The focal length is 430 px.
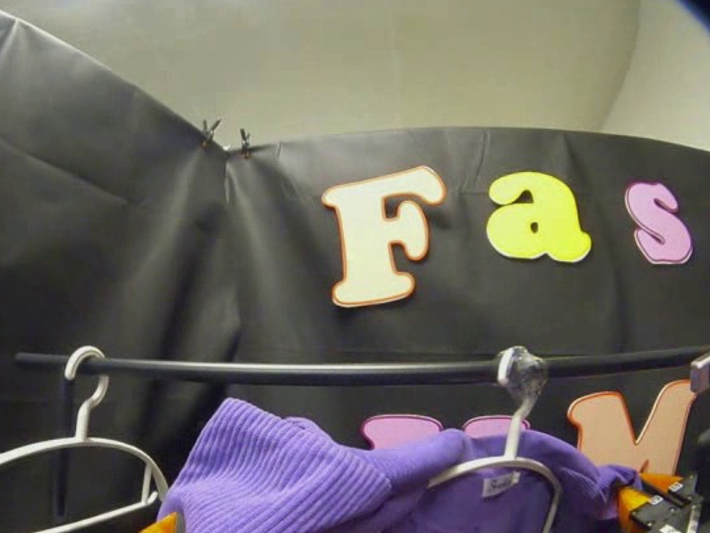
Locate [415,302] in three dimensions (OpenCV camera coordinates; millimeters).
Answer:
(129, 81, 881)

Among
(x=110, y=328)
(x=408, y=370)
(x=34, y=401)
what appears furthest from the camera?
(x=110, y=328)

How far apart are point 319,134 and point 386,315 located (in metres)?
0.73

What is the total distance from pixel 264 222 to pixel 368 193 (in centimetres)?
29.3

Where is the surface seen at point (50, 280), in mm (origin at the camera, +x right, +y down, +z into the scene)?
(-411, 12, 464)

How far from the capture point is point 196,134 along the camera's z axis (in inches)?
41.72

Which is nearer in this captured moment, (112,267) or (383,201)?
(112,267)

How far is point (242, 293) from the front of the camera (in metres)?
1.01

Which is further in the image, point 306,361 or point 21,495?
point 306,361

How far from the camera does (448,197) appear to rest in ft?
3.25

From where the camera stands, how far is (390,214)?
1.01m

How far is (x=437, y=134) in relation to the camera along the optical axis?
43.25 inches

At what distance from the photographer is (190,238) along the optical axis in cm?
89.2

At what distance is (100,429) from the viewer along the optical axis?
48.9cm

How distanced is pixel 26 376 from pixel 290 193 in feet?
2.85

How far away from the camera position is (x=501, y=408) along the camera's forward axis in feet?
2.38

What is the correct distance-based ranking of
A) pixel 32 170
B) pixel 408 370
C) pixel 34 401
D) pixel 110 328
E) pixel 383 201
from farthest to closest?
pixel 383 201, pixel 110 328, pixel 32 170, pixel 34 401, pixel 408 370

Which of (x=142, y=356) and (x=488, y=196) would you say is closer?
(x=142, y=356)

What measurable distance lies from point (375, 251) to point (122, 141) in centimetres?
60.6

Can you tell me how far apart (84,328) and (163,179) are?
0.47 m

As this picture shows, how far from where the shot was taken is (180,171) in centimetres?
93.2

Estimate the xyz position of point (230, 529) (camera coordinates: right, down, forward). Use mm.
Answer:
(-31, 91, 101)

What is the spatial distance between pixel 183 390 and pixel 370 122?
1042 mm
